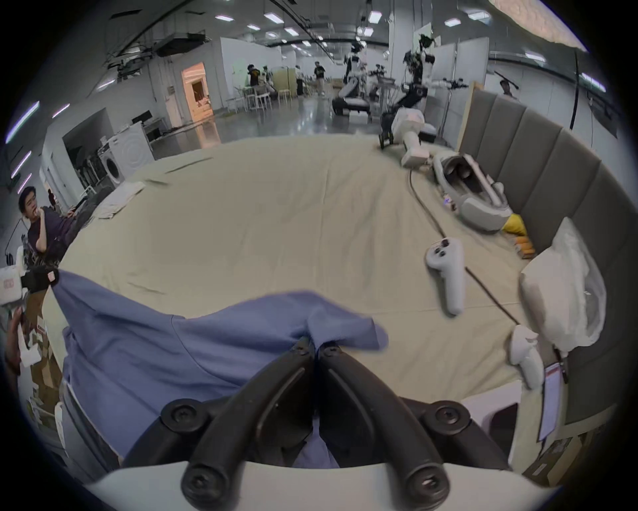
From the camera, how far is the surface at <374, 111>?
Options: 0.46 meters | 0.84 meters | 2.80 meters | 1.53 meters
2.80 meters
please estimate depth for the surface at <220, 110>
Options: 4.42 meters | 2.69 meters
4.42 meters
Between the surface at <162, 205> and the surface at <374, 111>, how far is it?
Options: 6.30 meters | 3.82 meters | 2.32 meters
3.82 meters
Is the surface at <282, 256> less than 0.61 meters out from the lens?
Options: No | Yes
Yes
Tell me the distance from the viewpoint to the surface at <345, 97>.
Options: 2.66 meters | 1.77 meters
2.66 meters
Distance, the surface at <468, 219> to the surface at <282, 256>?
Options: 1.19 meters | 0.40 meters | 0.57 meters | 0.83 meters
0.40 meters
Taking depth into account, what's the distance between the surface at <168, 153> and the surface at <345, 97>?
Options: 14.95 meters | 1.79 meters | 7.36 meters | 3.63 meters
3.63 meters
